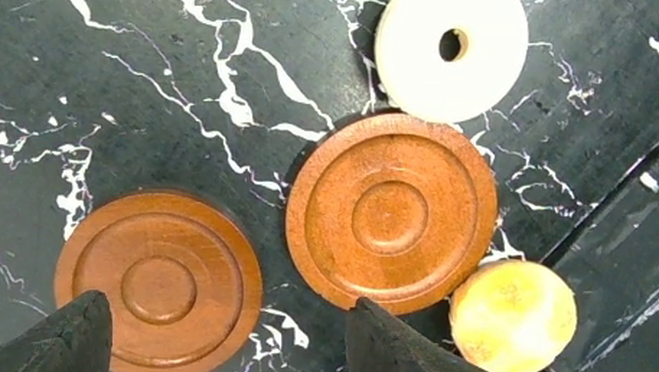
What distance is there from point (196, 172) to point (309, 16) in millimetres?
94

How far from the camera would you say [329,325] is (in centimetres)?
35.2

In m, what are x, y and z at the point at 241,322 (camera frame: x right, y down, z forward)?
(-0.048, 0.074, 0.331)

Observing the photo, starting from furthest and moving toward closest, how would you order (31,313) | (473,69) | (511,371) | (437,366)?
(511,371) > (31,313) > (473,69) > (437,366)

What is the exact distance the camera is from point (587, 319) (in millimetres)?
380

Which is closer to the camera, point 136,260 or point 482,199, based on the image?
point 136,260

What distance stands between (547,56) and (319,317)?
7.02 inches

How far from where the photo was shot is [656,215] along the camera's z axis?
370 mm

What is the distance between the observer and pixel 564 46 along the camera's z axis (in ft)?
1.092

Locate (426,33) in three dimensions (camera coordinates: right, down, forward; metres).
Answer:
(0.041, -0.067, 0.291)

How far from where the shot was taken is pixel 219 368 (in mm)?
348

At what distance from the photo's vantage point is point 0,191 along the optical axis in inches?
11.81

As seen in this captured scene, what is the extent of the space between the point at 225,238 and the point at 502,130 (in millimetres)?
153

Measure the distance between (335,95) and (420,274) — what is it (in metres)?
0.106

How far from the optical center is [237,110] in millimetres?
312

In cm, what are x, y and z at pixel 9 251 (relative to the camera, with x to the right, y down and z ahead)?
(-17.0, 3.4, 30.9)

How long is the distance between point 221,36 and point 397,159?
0.349 ft

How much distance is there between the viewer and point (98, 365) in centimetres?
13.0

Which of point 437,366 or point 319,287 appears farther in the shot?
point 319,287

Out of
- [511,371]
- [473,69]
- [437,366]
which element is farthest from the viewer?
[511,371]

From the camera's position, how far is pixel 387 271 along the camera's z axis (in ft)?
1.115

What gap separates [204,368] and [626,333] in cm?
24.5

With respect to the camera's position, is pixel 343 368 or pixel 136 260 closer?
pixel 136 260
